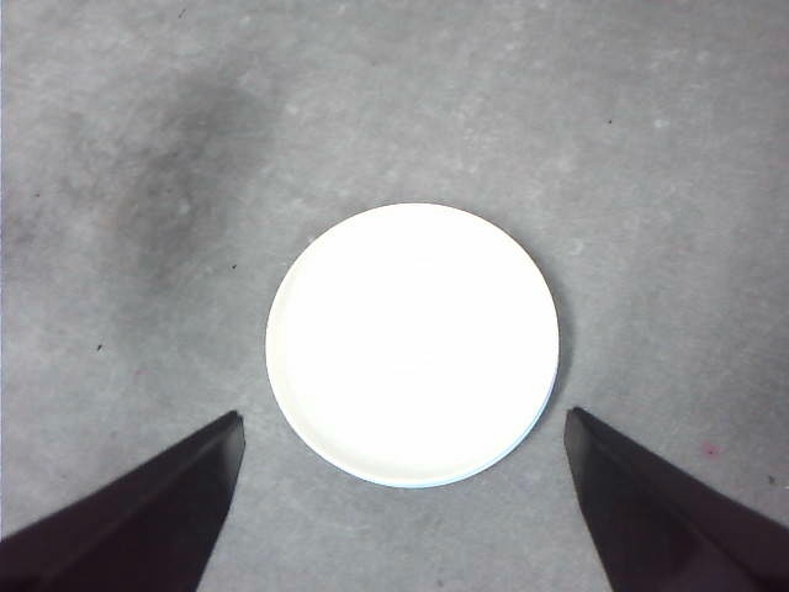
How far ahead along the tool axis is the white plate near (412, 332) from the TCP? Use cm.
roughly 27.1 cm
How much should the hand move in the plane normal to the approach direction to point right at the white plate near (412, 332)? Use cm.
right 0.6 cm and down 10.4 cm
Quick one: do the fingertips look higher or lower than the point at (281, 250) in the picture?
lower
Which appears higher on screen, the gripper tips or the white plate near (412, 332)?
the white plate near (412, 332)
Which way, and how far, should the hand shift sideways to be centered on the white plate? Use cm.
right 0.6 cm
